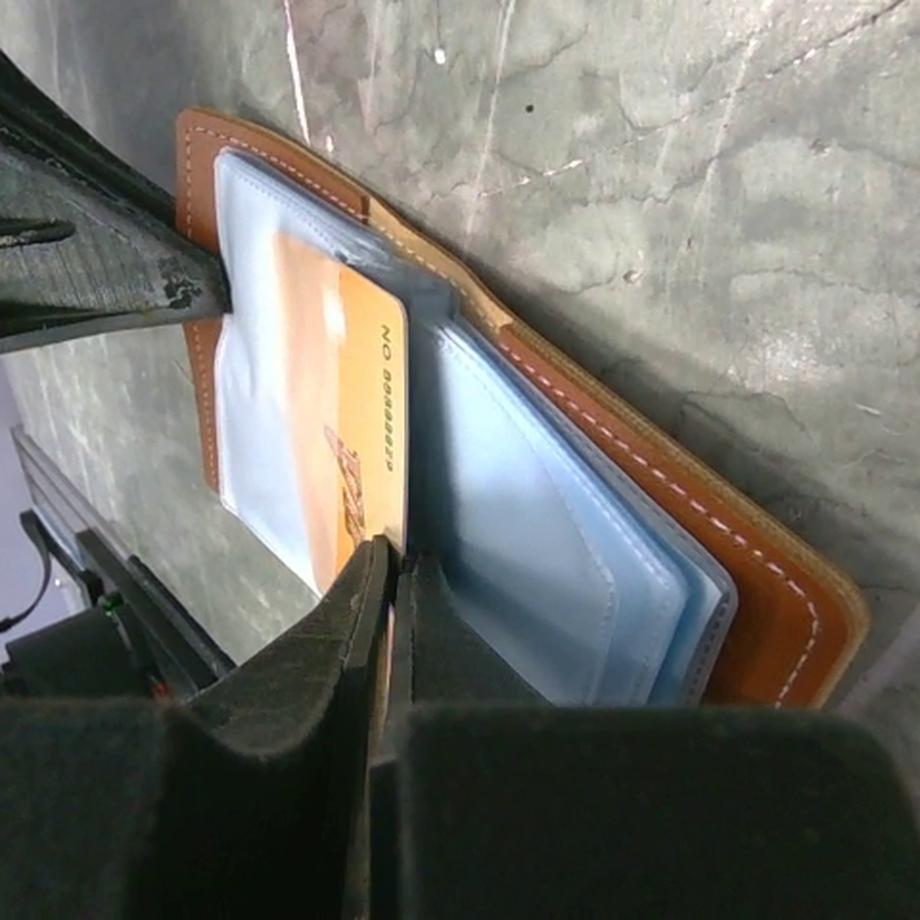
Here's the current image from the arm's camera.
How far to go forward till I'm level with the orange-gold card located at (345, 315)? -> about 0.025 metres
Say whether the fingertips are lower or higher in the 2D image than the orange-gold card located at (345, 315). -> lower
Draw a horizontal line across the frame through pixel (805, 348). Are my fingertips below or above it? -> below
